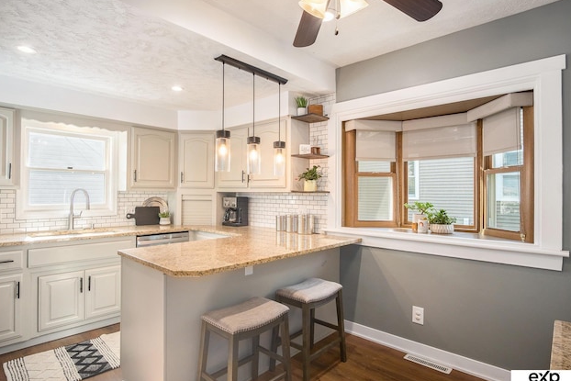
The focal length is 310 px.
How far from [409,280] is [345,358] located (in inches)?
34.4

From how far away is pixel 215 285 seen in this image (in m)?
2.05

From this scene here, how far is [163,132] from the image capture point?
4164 mm

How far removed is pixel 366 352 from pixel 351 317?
0.44 meters

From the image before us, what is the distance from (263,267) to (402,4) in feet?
6.13

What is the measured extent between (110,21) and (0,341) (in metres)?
2.81

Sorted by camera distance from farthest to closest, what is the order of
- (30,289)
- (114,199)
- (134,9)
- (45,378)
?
1. (114,199)
2. (30,289)
3. (45,378)
4. (134,9)

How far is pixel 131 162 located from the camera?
12.7 feet

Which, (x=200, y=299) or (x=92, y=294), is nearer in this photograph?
(x=200, y=299)

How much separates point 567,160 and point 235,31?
2478 mm

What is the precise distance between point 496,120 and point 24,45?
3736 mm

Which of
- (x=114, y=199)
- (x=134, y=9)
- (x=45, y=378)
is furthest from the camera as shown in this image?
(x=114, y=199)

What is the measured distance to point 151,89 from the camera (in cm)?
336

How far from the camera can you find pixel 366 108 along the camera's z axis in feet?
9.94

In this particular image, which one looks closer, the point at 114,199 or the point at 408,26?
the point at 408,26

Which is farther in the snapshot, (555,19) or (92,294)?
(92,294)

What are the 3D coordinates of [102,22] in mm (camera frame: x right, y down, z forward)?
(-1191, -1091, 2010)

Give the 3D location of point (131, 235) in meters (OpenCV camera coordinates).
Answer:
(-1.74, 0.51, 3.49)

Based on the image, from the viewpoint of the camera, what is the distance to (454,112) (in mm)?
2817

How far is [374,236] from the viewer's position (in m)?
2.97

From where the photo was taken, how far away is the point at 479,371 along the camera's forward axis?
238 cm

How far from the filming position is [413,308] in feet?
8.96

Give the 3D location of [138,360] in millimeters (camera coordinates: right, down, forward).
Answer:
(-989, 1140, 2068)
